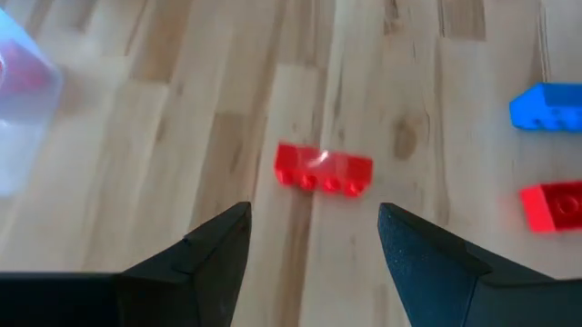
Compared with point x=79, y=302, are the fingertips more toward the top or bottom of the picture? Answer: The fingertips are nearer the top of the picture than point x=79, y=302.
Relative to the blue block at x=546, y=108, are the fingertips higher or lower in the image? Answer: The fingertips are lower in the image.
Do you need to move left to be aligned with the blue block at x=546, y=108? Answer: no
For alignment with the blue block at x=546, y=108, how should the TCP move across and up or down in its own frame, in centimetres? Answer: It's 16.3 centimetres to the right and 2.4 centimetres up.
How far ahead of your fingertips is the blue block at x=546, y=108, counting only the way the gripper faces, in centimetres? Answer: 10.5 centimetres or so.
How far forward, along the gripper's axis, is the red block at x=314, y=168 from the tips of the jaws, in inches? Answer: 3.2 inches or so.
